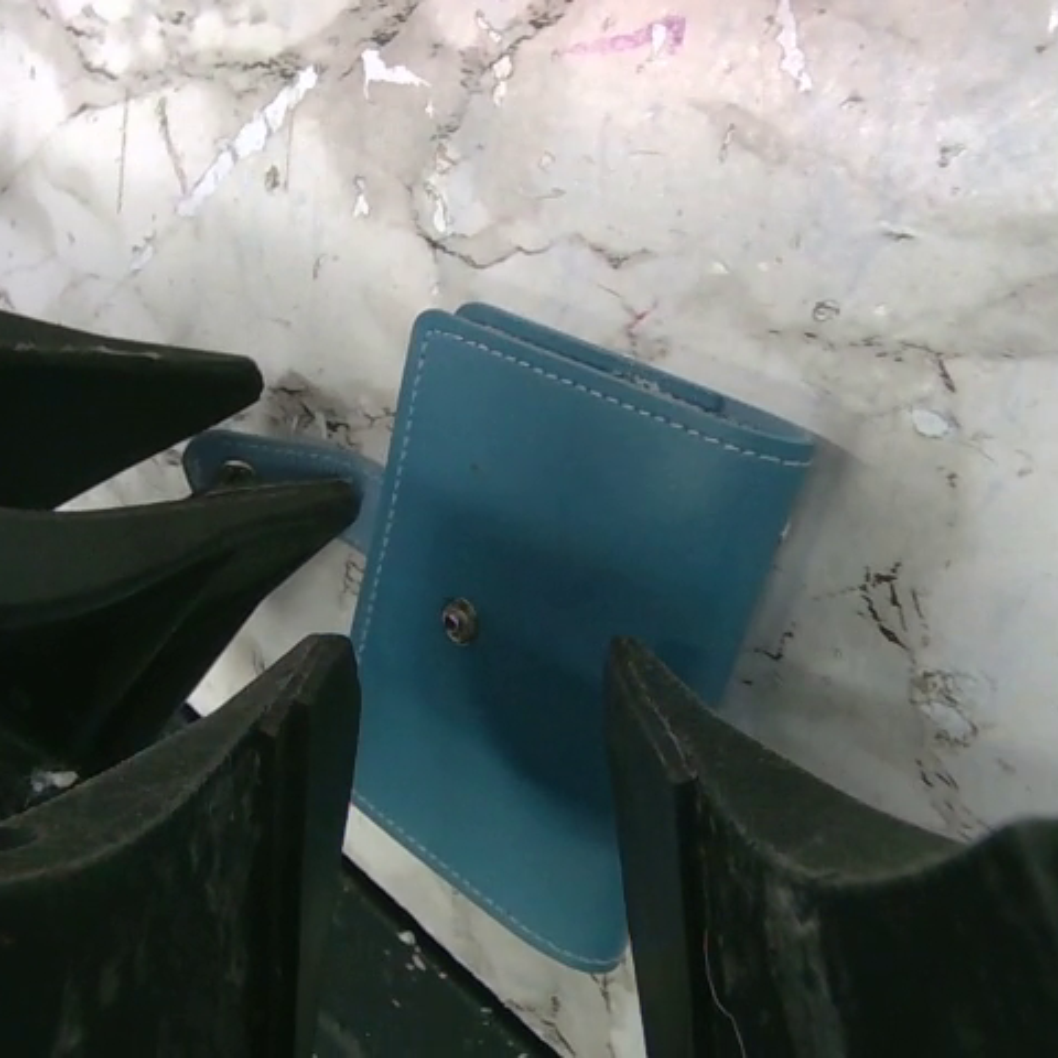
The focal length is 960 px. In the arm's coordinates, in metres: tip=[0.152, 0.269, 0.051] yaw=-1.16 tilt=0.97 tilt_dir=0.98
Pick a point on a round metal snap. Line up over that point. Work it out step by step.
Round metal snap: pixel (455, 618)
Spot straight below the gripper: (553, 634)
Error right in the image ≈ -0.020 m
Error up in the image ≈ 0.001 m
Image right, in the arm's axes = (cos(yaw), sin(yaw)) = (cos(-1.16), sin(-1.16)) = (0.399, -0.917)
Image up, in the arm's axes = (-sin(yaw), cos(yaw)) = (0.917, 0.399)
Move = error right · image right + error up · image up = -0.020 · (0.399, -0.917) + 0.001 · (0.917, 0.399) = (-0.007, 0.019) m
New position = tip + move = (0.152, 0.269) + (-0.007, 0.019) = (0.145, 0.288) m
Distance to move = √((-0.007)² + 0.019²) = 0.02025 m
Lined up before the move (within 0.02 m)? 0.02025 ≥ 0.02, so no
